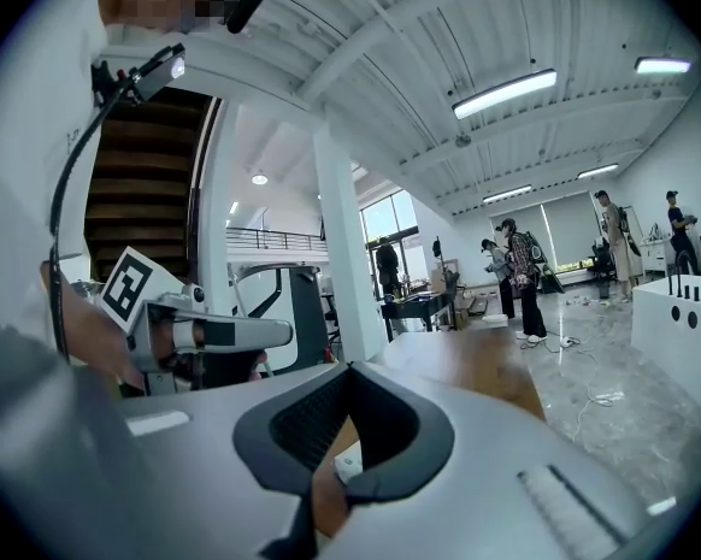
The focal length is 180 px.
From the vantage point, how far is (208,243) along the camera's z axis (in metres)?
0.849

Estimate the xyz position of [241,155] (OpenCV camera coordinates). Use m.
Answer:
(-3.262, -3.680, 4.268)

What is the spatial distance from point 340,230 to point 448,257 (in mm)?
5360

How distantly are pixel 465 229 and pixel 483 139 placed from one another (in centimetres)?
384.9

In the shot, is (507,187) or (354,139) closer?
(354,139)

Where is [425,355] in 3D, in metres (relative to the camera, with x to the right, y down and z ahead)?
(0.313, 0.318, 0.697)

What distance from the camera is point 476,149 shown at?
7.151 feet

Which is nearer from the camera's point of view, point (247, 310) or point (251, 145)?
point (247, 310)

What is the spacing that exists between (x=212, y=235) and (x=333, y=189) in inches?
37.40

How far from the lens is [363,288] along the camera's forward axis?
134.5 cm

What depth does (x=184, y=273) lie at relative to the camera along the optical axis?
192.2 centimetres

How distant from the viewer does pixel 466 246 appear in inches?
198.69

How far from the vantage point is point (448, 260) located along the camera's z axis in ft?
18.148

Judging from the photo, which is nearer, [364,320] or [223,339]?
[223,339]

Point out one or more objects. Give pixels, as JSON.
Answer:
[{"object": "pack", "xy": [346, 459]}]

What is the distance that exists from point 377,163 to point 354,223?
52.45 inches

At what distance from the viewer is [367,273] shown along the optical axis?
55.71 inches

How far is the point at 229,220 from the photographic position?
6.040m
